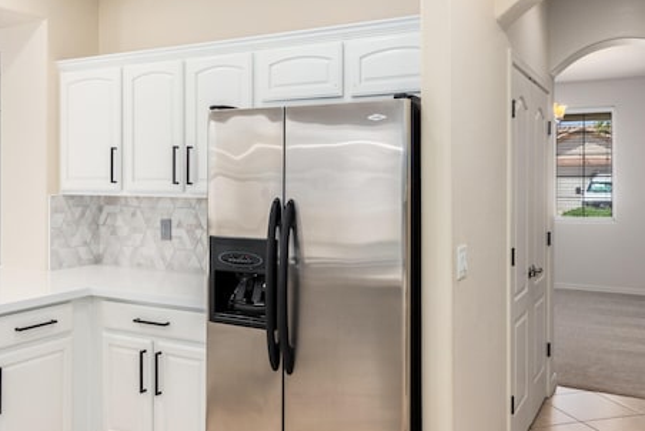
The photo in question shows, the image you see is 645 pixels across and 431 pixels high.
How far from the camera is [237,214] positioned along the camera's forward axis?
2568 millimetres

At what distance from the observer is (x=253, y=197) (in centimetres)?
253

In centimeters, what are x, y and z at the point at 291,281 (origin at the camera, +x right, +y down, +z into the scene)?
(-12, 25, 242)

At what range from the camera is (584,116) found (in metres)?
8.61

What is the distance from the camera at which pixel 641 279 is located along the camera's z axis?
822cm

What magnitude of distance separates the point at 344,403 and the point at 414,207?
2.52 ft

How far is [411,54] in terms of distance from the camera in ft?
9.04

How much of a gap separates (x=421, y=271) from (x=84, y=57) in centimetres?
270

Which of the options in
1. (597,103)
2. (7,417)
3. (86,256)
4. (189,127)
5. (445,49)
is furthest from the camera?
(597,103)

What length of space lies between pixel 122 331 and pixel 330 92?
1.57 m

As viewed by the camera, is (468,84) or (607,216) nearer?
(468,84)

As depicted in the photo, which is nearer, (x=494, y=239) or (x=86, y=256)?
(x=494, y=239)

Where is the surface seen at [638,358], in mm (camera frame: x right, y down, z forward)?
(2651, 1204, 5363)

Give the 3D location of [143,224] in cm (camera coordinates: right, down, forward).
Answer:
(-113, 6, 398)

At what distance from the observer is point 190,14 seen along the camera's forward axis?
382cm

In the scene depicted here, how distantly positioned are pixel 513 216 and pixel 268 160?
1.37m

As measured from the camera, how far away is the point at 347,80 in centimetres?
293

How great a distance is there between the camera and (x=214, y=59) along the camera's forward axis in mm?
3308

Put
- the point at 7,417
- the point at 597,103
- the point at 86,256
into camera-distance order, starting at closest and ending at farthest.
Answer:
1. the point at 7,417
2. the point at 86,256
3. the point at 597,103

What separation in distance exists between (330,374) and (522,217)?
5.42ft

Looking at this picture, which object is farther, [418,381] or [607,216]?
[607,216]

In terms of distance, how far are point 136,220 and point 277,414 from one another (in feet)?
6.46

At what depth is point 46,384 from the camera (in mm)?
3042
